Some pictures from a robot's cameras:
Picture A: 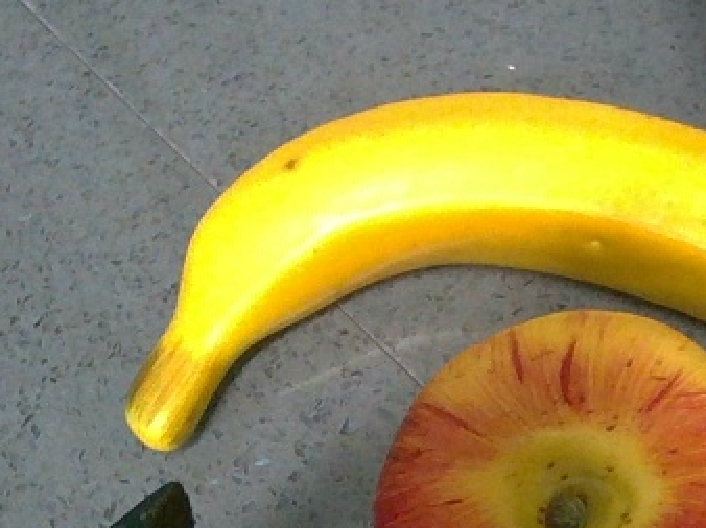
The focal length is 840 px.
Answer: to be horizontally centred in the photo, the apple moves left.
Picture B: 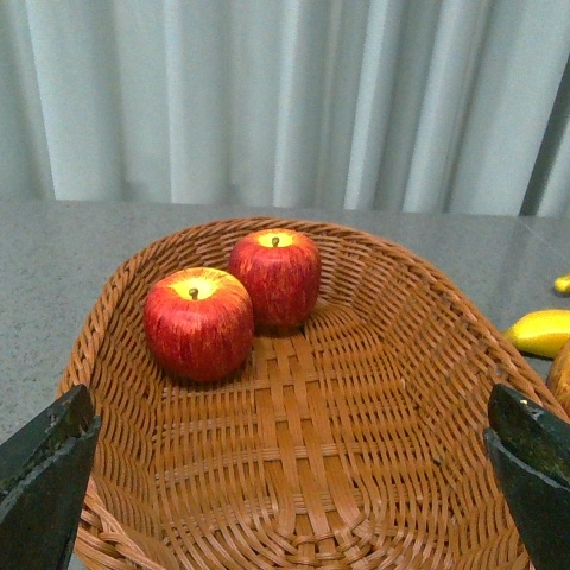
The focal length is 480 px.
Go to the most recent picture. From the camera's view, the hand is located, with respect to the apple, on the right.
